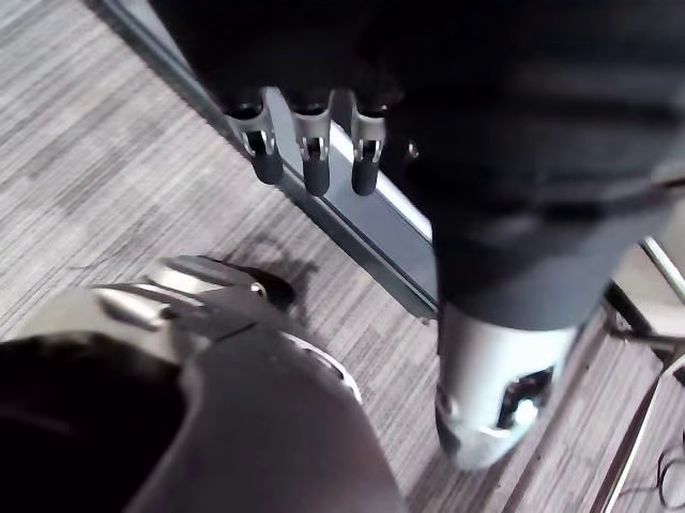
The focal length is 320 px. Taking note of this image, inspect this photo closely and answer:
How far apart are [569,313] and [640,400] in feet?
3.38

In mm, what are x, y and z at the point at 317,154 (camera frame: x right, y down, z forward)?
(-17, -56, 162)

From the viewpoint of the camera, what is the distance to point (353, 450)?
11.3cm

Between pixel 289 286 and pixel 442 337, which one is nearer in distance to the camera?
pixel 442 337

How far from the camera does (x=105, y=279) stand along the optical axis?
1.665ft

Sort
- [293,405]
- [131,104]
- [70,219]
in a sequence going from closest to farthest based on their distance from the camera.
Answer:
[293,405] → [70,219] → [131,104]

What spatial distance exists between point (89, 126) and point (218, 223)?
246mm

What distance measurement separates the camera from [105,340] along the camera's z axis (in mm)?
131

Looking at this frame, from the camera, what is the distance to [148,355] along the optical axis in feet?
0.41

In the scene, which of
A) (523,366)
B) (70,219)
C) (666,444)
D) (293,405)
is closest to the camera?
(523,366)

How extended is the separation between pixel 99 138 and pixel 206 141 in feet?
0.52

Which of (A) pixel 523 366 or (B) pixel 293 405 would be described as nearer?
(A) pixel 523 366

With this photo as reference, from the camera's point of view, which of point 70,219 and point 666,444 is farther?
point 666,444

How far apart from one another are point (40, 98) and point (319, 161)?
613 millimetres

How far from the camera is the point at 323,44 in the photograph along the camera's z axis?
2.54 inches

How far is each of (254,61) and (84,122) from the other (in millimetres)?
627

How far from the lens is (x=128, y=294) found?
0.17m

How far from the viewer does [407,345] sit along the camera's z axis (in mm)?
639

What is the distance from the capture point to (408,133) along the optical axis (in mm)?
61

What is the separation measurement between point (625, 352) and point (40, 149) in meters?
1.25

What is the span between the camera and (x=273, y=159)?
0.529ft

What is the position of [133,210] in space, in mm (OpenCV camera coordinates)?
(-355, -91, 526)

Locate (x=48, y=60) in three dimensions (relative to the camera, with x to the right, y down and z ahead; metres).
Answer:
(-0.483, -0.328, 0.507)
